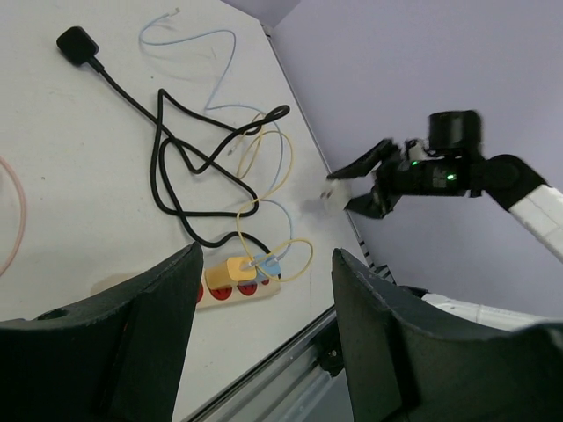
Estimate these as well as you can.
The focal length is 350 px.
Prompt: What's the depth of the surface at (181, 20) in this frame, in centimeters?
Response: 62.5

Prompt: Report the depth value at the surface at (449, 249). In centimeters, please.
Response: 77.4

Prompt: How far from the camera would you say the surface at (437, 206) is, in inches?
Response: 30.5

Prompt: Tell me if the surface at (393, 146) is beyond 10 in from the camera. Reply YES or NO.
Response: YES

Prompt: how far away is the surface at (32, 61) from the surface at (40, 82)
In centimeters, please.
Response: 2.7

